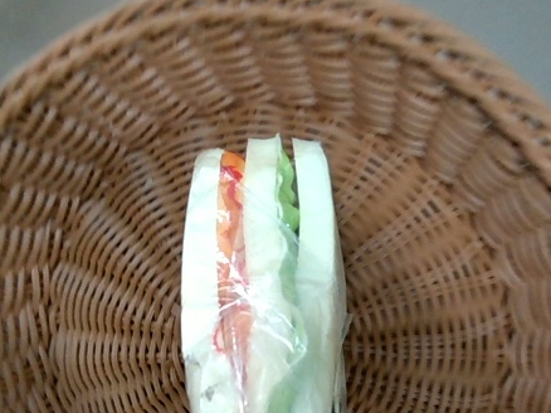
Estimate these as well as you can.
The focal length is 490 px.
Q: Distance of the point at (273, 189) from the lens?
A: 6.0 inches
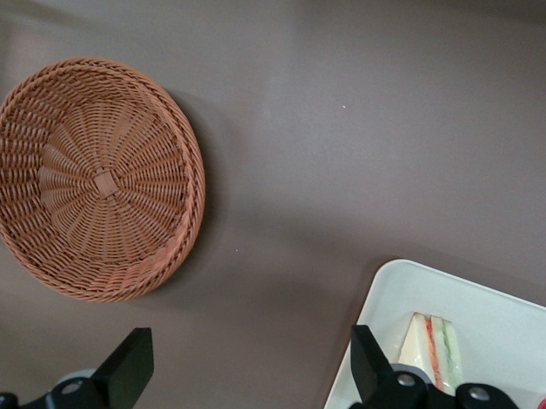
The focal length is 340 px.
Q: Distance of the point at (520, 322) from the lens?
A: 15.3 inches
